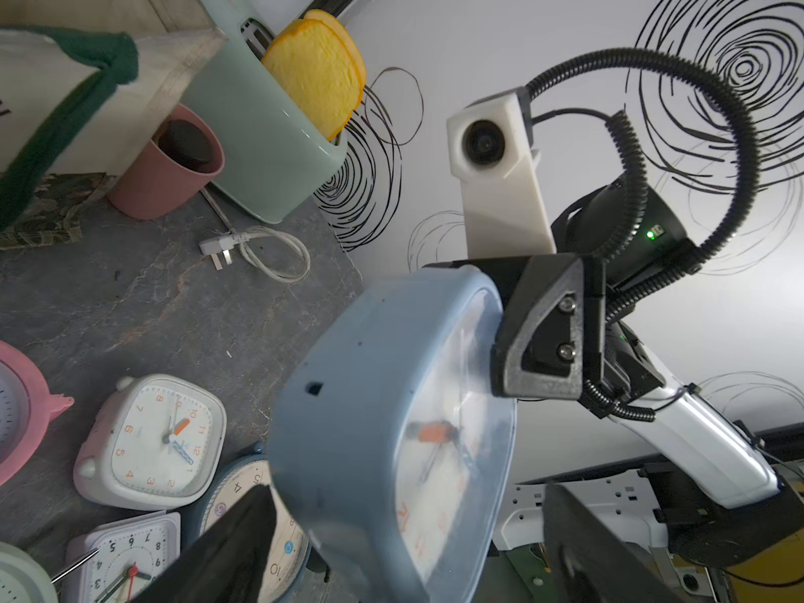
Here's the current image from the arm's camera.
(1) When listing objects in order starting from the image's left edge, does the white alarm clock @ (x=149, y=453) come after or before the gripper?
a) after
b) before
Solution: b)
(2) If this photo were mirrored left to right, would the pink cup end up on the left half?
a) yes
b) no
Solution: b)
